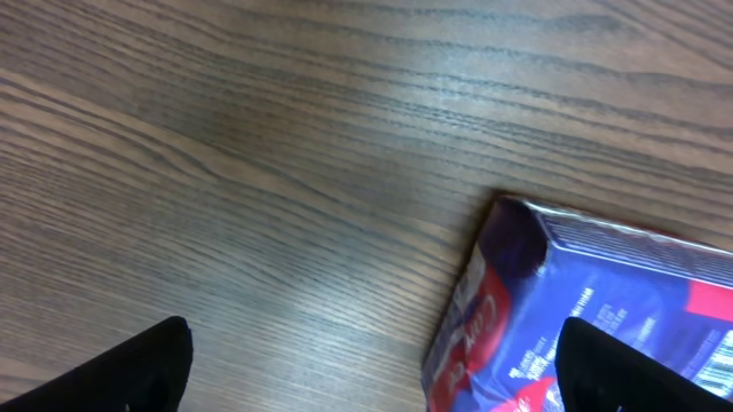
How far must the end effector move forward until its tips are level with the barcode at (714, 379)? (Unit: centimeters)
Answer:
Looks like 3.7 centimeters.
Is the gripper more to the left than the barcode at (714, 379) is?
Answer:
yes
